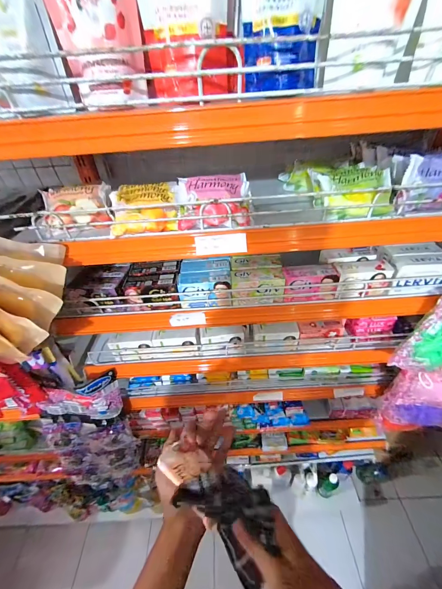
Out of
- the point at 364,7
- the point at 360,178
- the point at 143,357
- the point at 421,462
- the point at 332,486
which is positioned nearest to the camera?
the point at 364,7

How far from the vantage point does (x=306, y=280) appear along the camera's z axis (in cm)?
42.6

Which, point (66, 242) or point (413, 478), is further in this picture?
point (413, 478)

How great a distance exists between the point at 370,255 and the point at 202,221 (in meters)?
0.319

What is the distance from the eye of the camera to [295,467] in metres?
1.083

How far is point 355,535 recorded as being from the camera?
1.061 m

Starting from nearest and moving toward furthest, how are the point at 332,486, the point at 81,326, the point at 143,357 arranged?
the point at 81,326, the point at 143,357, the point at 332,486

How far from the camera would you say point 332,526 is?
3.576ft

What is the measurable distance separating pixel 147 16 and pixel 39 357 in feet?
1.646

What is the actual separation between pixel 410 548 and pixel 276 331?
1355mm

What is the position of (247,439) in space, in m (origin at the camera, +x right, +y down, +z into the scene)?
(0.088, 0.489, 0.852)

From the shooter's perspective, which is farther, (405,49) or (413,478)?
(413,478)

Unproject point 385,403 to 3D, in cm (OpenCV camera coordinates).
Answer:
(39.6, 26.1, 60.6)

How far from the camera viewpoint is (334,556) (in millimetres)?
1032

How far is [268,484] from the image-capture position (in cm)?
107.9

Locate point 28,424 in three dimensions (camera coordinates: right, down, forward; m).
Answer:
(-0.688, 0.461, 0.895)

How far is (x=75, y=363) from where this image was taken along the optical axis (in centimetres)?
55.5

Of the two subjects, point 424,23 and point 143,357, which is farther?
point 143,357

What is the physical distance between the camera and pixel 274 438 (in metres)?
0.876

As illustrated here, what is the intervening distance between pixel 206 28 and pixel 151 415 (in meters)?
0.800

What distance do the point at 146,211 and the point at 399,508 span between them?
161.4cm

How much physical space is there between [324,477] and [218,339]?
101.7cm

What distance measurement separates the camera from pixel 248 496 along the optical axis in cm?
26.9
